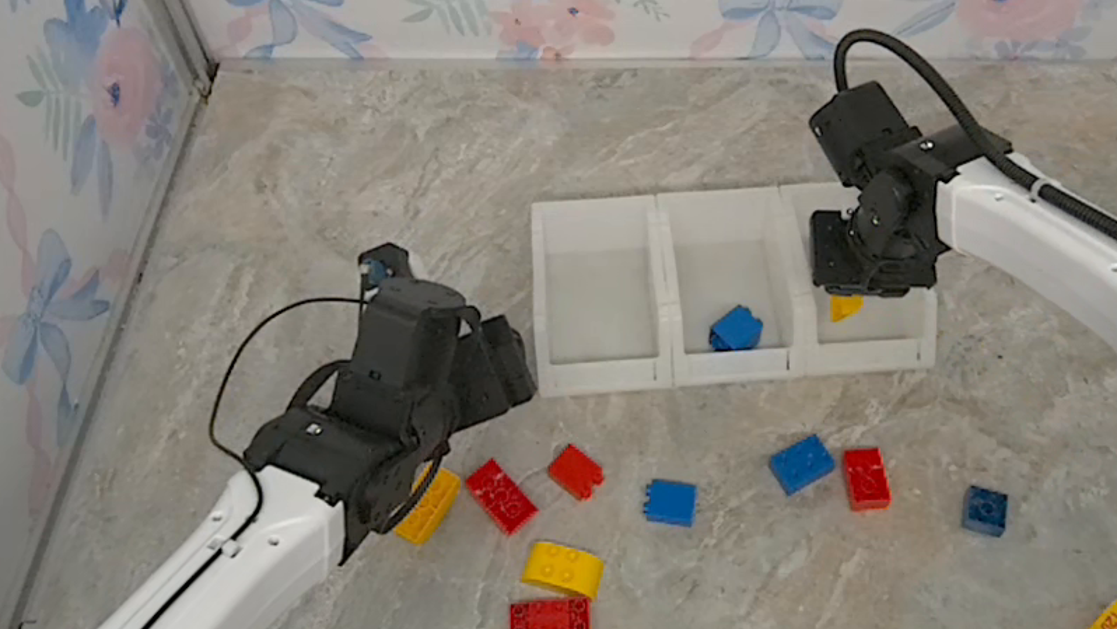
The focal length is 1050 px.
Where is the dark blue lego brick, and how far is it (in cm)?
(986, 512), 88.2 cm
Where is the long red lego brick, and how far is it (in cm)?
(504, 499), 88.9 cm
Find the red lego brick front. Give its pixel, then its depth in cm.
(529, 621), 82.9 cm
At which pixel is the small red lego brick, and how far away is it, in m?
(570, 467), 0.917 m
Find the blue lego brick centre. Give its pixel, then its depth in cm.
(665, 502), 90.7 cm
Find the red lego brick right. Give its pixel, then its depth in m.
(864, 468), 0.911 m
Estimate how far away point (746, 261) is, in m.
1.060
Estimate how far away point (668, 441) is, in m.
0.938
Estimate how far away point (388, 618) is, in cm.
84.4
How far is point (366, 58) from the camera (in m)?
1.262
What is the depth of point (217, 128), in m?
1.177
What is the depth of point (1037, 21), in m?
1.224
